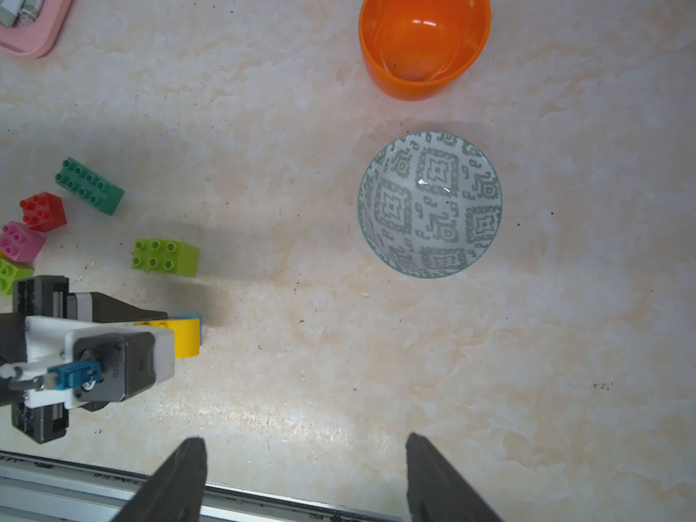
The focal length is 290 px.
If the wrist turned the camera away from the dark green oblong brick near column 89, row 185, would it be turning left or right? Answer: right
If I drag the pink square brick near column 19, row 241 straight toward the lime oblong brick near column 165, row 257, which way does it move in the image, right or left? Answer: right
Is the red square brick near column 43, row 211 inside a full-height crop that spans from the image's right edge to the gripper? Answer: no
